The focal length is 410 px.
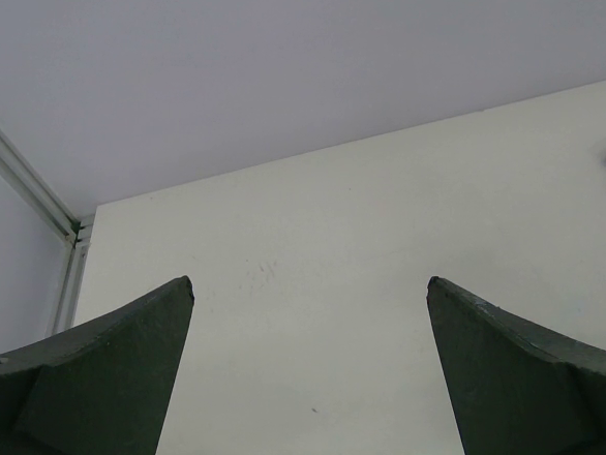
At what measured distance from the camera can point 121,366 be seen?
9.5 cm

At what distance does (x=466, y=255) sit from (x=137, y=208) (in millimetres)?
518

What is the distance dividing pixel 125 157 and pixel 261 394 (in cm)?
43.0

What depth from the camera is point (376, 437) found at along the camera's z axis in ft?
1.27

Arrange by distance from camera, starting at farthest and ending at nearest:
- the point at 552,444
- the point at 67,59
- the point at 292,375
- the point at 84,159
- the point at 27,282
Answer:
the point at 84,159 > the point at 27,282 > the point at 67,59 > the point at 292,375 > the point at 552,444

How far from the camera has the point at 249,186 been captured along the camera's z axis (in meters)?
0.67

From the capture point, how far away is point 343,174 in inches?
25.69

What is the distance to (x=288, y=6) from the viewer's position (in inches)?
21.20

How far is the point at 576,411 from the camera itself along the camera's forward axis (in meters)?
0.06

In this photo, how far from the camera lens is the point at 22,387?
0.06 metres

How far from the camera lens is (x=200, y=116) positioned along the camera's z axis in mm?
624

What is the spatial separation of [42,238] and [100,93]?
0.838 feet

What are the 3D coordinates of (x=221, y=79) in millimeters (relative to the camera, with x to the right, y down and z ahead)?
(-116, -212, 590)

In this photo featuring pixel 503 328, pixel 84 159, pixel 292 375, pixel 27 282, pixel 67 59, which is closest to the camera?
pixel 503 328

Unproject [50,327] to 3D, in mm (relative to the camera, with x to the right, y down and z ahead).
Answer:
(-365, 144, 586)

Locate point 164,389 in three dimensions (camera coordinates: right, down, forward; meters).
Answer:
(-0.042, 0.049, 0.122)

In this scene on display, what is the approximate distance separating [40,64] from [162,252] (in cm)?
28.7

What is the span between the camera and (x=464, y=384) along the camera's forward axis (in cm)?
11.0

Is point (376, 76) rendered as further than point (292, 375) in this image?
Yes

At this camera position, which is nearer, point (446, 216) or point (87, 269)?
point (446, 216)

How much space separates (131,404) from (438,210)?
53.0cm

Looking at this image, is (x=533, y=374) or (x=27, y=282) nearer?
(x=533, y=374)

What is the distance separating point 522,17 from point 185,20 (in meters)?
0.49
